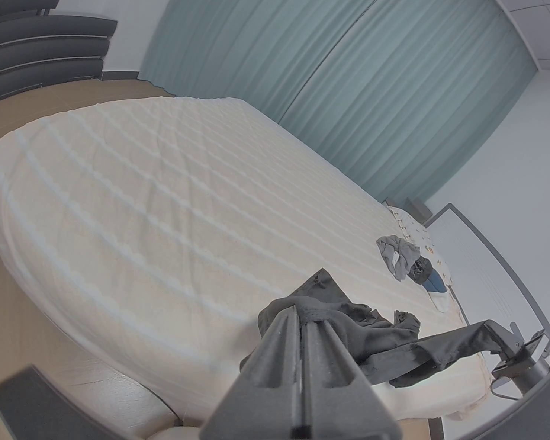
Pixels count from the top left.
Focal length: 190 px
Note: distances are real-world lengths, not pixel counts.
Operator: Tell me the distance between the spot at pixel [376, 221] and the spot at pixel [200, 259].
Robot: 1016 millimeters
Operator: How far back from the lens is the spot at pixel [376, 221]?
Robot: 1035 millimeters
Operator: Tell me the distance from the viewpoint to the spot at pixel [454, 246].
Robot: 1126 millimeters
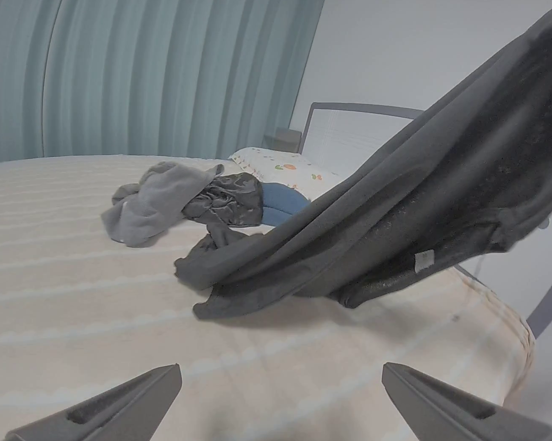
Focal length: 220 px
Operator: Tell me the distance between the spot at pixel [127, 276] and the spot at pixel [281, 191].
Robot: 377 millimeters
Operator: How far back from the lens is the spot at pixel [122, 257]?
Robot: 308 millimeters
Operator: Tell me the distance from the viewpoint to the spot at pixel [381, 358].
Robot: 232 millimeters
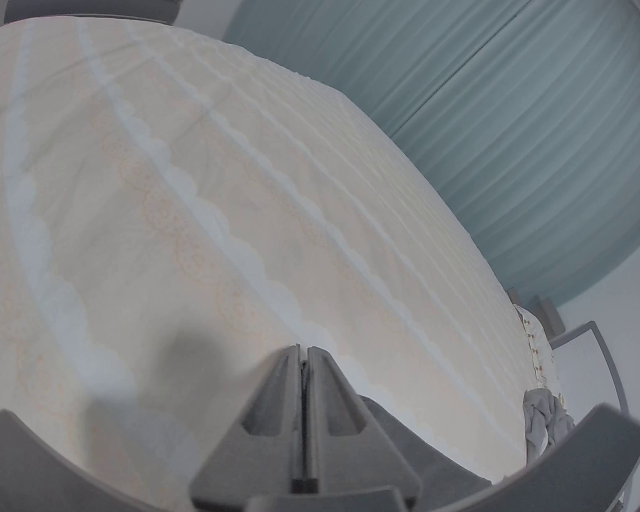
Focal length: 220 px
Operator: Tell me the distance between the spot at pixel [437, 89] and the spot at pixel [187, 92].
Robot: 1304 millimeters
Operator: How far back from the lens is the spot at pixel [437, 89]?
Robot: 892 millimeters
Operator: Tell me the distance from the viewpoint to the spot at pixel [402, 129].
Robot: 1081 millimeters
